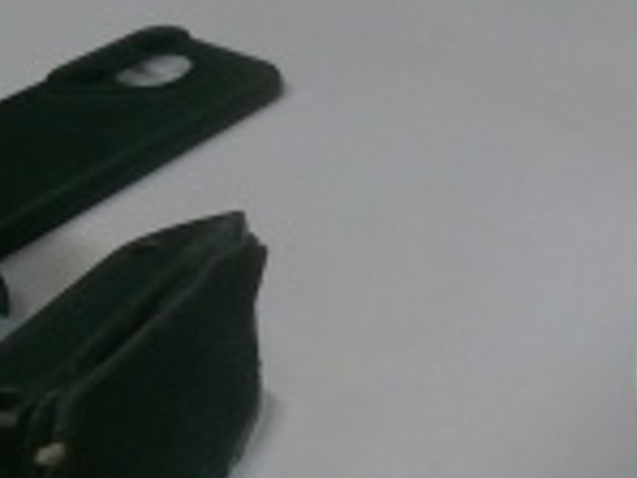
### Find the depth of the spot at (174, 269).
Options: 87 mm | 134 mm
87 mm

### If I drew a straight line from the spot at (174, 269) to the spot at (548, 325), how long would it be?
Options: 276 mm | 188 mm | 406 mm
188 mm

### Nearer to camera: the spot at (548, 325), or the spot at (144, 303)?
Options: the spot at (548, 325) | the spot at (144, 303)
the spot at (144, 303)

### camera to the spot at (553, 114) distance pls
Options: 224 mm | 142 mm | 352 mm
352 mm

